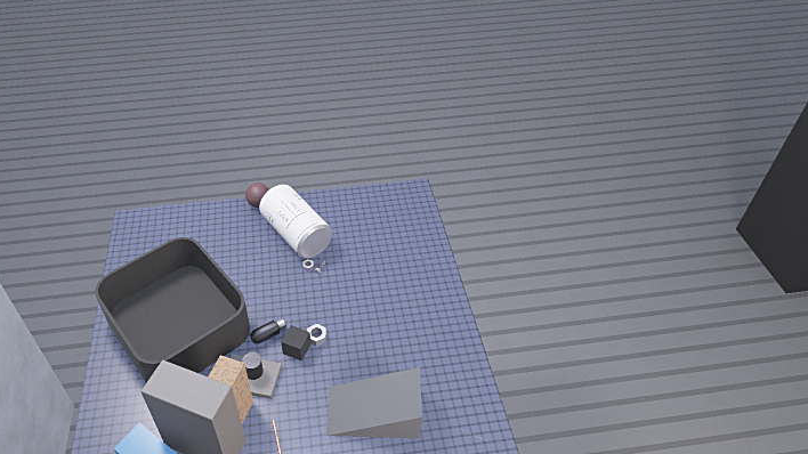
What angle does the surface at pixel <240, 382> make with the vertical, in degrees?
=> 1
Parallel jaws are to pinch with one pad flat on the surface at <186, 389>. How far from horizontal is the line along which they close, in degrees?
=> 90
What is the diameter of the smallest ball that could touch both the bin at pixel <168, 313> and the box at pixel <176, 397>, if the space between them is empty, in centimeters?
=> 4
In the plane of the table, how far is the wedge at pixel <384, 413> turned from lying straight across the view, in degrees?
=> 1
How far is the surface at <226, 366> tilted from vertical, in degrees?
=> 90
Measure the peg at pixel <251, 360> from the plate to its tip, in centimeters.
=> 3
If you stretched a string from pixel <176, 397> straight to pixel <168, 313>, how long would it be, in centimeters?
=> 26
